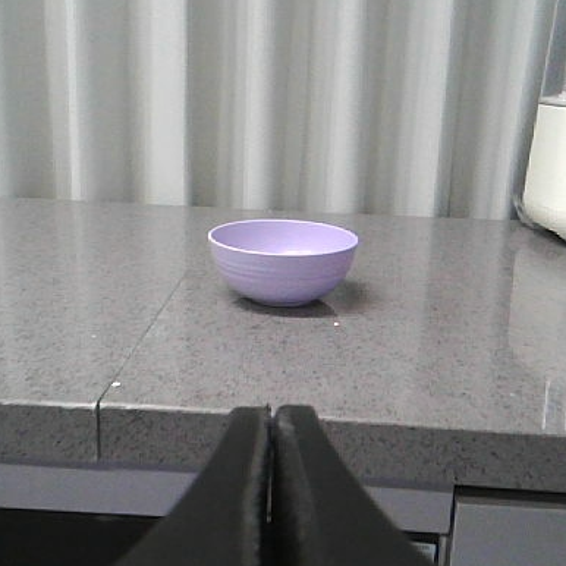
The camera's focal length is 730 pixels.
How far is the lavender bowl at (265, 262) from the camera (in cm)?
61.6
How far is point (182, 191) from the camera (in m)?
1.06
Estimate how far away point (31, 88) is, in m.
1.06
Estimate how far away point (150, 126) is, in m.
1.05
